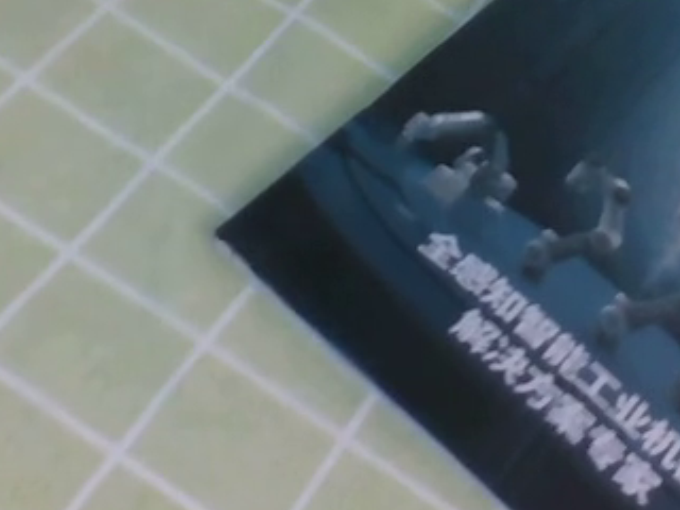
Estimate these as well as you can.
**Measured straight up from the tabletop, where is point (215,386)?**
Relative to the tabletop, the height of point (215,386) is 0 mm.

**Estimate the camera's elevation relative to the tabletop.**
The camera is 347 mm above the tabletop.

